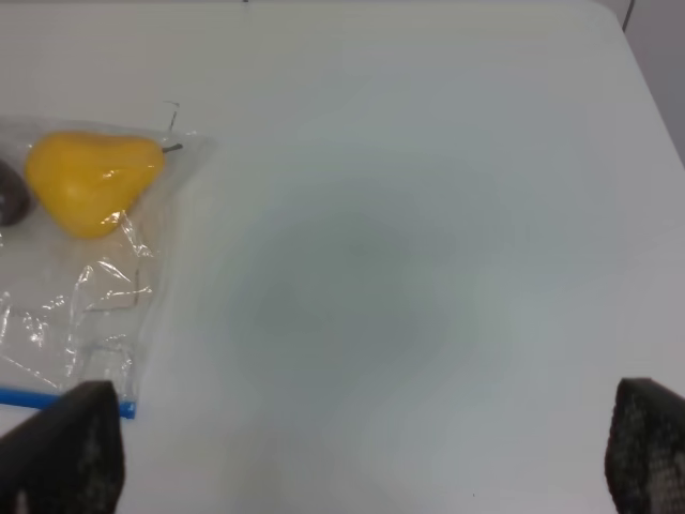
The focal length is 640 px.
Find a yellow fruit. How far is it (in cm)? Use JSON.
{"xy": [91, 177], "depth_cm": 46.5}
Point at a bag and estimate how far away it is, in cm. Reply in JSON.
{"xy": [87, 311], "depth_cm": 45.9}
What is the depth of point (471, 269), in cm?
46.3
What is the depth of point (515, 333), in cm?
42.8
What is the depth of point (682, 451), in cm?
9.6
